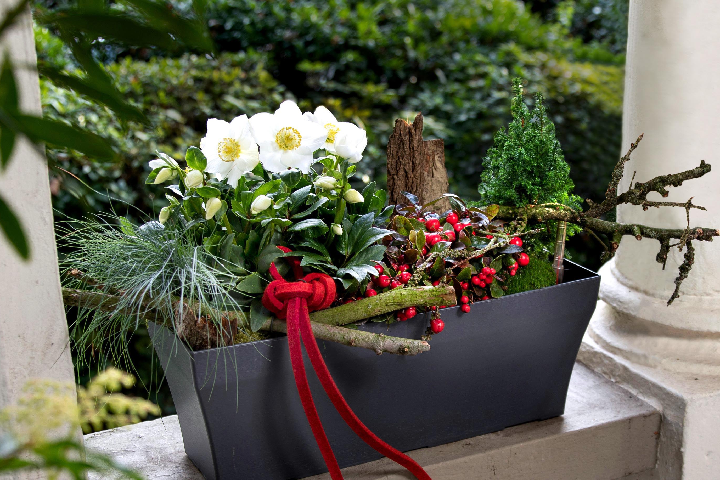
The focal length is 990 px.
Check whether the width of the red berry cluster seen at (x=453, y=270) is under 100 mm. Return a boolean.
Answer: false
Does a 40 mm opening suffice to grasp the piece of bark seen at (x=416, y=166) across its width? Return a boolean.
Answer: false
How long would the white petal flower cluster seen at (x=278, y=141) be if I held it up to a ruler?
Answer: 185 mm
